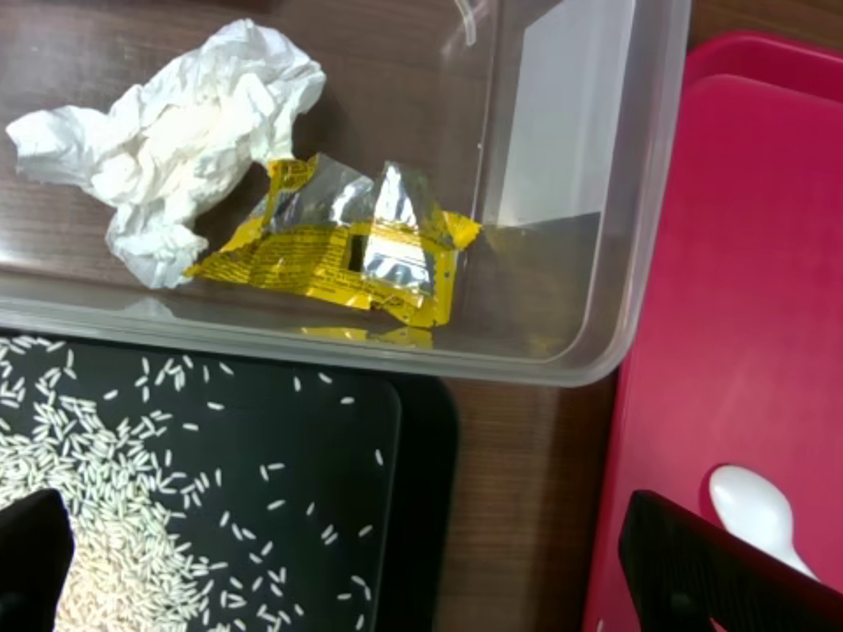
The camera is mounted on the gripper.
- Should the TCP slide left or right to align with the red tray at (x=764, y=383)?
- Right
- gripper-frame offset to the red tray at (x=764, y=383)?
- 204 mm right, 79 mm down, 165 mm forward
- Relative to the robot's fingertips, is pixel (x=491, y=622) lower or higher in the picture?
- Lower
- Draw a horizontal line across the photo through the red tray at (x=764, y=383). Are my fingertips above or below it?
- Below
